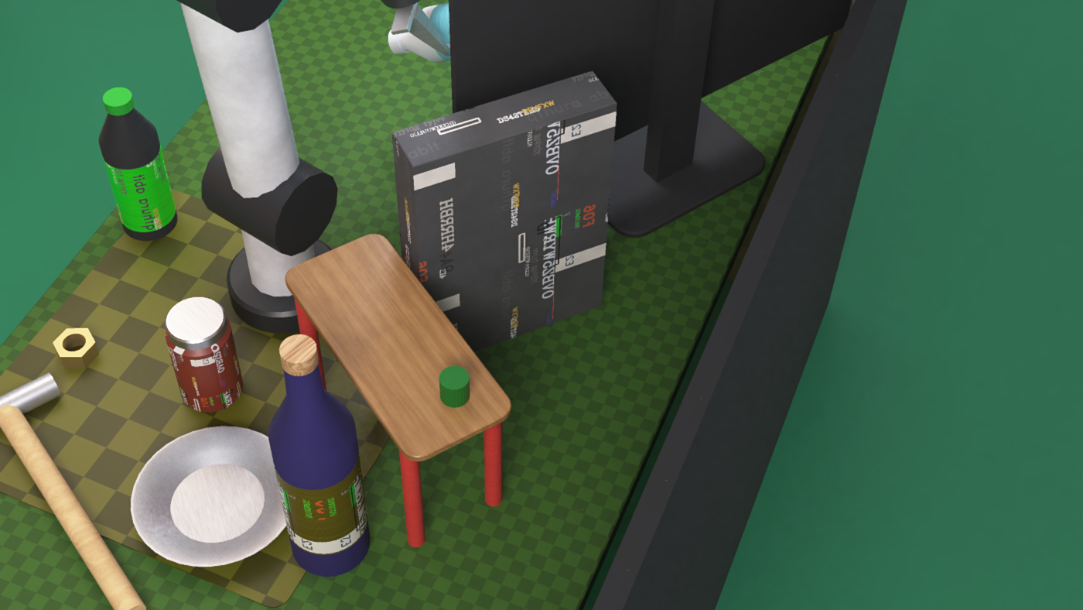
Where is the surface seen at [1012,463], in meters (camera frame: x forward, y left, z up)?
(2.247, -0.714, -0.240)

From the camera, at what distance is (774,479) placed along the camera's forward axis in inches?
87.38

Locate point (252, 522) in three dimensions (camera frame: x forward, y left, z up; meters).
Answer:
(1.444, 0.282, -0.212)

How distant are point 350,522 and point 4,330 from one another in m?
1.235

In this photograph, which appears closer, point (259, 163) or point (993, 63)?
point (259, 163)

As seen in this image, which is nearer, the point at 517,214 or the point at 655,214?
the point at 517,214

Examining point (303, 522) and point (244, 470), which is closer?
point (303, 522)

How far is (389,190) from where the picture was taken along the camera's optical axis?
1.748m

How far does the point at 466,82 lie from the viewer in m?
1.470

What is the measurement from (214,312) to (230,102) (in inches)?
8.69

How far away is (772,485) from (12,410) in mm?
1144

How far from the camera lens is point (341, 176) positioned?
5.778ft

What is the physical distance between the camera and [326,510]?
1.325 metres

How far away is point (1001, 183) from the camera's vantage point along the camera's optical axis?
8.647ft

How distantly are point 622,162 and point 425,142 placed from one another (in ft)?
1.492

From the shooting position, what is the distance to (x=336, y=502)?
1323 mm

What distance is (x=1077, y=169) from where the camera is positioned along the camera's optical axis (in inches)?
104.82
